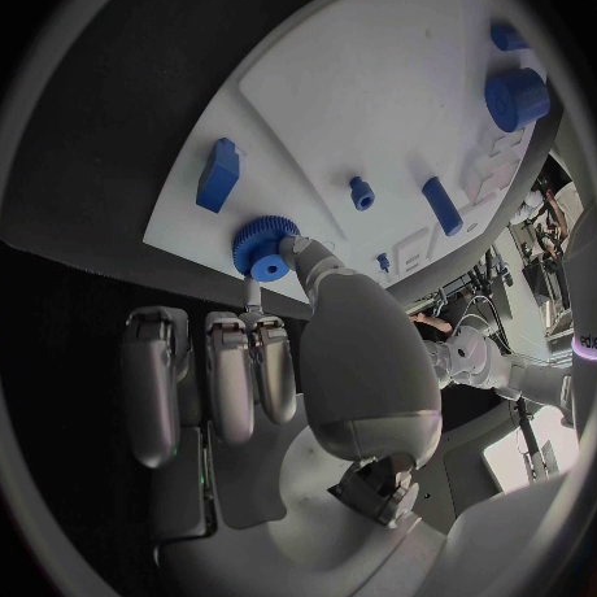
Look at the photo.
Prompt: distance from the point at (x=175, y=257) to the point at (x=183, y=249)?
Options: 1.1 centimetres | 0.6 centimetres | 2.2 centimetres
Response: 2.2 centimetres

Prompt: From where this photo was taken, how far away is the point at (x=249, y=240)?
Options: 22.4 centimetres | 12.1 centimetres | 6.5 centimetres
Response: 12.1 centimetres

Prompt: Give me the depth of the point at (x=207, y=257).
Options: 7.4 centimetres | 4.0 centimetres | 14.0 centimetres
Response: 14.0 centimetres

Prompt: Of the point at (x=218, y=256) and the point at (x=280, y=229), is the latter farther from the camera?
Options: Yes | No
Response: No

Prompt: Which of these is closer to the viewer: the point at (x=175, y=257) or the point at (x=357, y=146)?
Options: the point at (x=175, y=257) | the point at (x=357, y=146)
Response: the point at (x=357, y=146)

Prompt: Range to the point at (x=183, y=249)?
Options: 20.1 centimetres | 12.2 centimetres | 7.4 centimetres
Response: 12.2 centimetres

